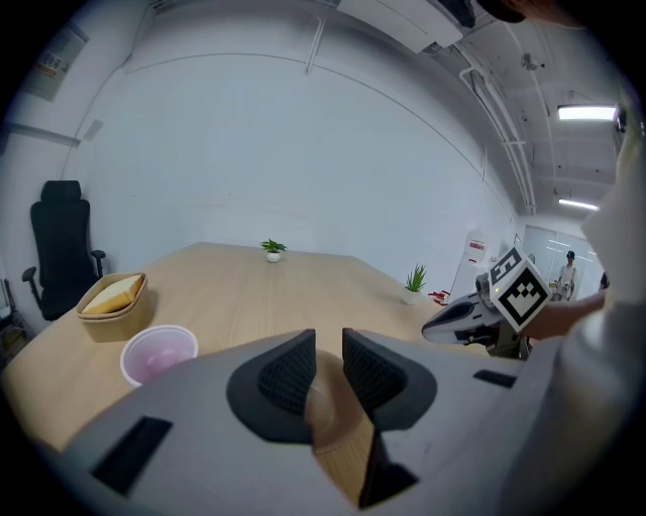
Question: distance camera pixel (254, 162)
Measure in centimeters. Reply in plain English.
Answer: In this image, the depth of pixel (254, 162) is roughly 77.0 cm.

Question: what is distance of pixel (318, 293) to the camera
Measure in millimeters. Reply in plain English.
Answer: Pixel (318, 293) sits 431 mm from the camera.

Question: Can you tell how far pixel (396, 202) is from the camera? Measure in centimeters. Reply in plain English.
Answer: Relative to the camera, pixel (396, 202) sits at a depth of 112.6 cm.

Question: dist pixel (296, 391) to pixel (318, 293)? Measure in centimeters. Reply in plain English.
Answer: The actual distance between pixel (296, 391) and pixel (318, 293) is close to 35.4 cm.

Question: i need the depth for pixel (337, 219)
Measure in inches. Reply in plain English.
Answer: Relative to the camera, pixel (337, 219) sits at a depth of 39.7 in.

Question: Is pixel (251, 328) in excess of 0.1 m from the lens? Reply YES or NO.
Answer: YES

